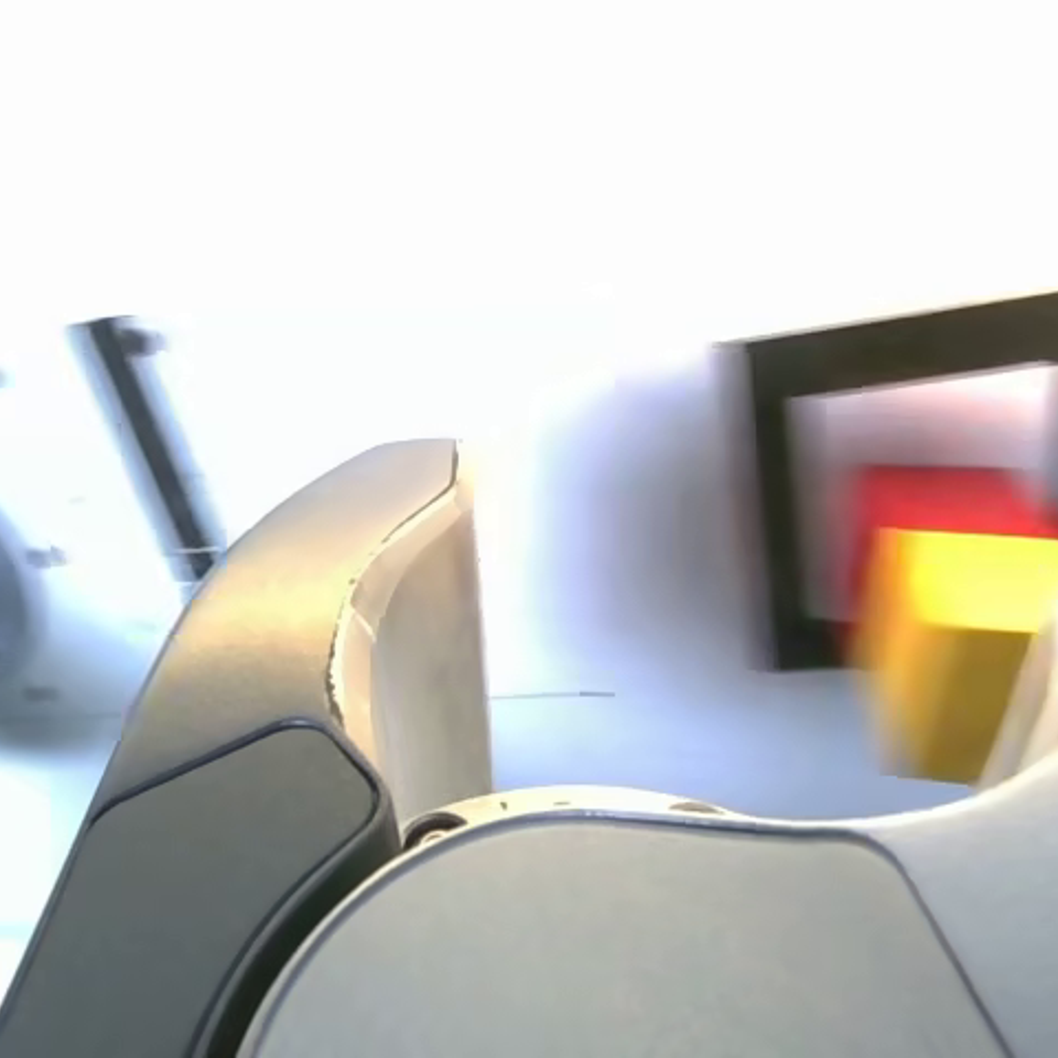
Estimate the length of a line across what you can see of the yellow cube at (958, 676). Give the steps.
Physical span: about 5.3 cm
Opposite edges: (938, 778), (988, 536)
Apparent span = sqrt((988 - 938)^2 + (778 - 536)^2) = 247 px
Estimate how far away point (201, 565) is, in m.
0.299
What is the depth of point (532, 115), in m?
0.212
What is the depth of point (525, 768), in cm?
31.0
